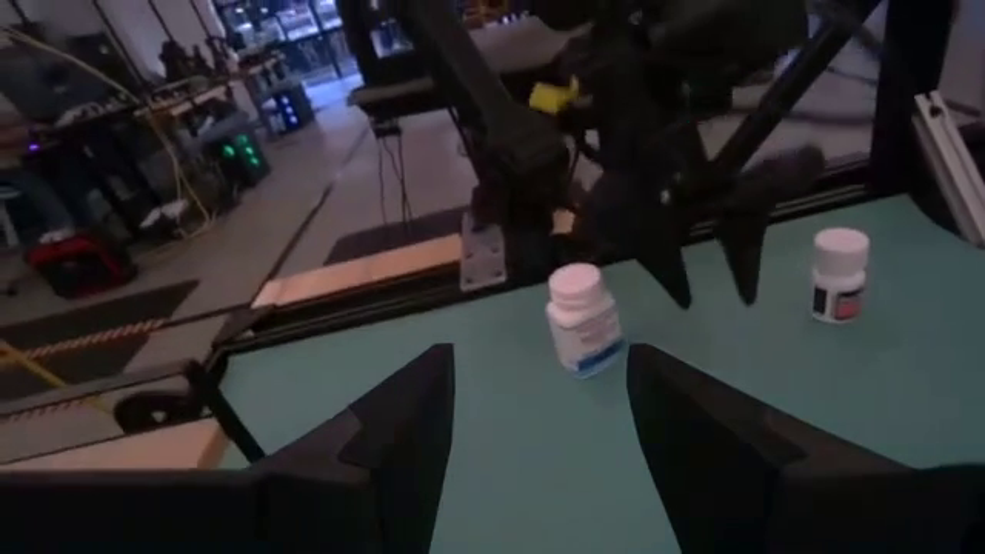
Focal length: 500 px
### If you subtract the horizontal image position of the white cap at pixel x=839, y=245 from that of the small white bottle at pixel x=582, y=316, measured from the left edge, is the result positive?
no

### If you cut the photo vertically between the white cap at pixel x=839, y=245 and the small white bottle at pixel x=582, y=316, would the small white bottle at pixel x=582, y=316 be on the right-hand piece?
no

